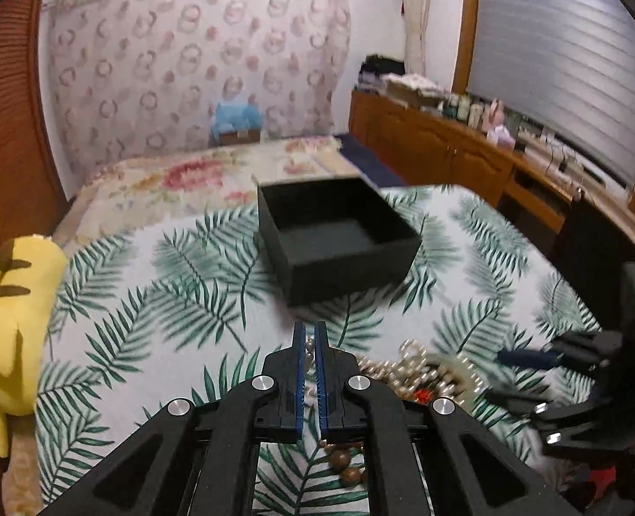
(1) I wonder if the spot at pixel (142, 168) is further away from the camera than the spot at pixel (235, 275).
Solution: Yes
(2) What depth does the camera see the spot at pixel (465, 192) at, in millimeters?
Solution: 459
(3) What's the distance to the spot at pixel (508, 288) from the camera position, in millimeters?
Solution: 279
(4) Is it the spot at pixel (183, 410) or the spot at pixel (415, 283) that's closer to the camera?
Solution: spot at pixel (183, 410)
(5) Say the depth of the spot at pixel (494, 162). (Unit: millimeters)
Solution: 1105
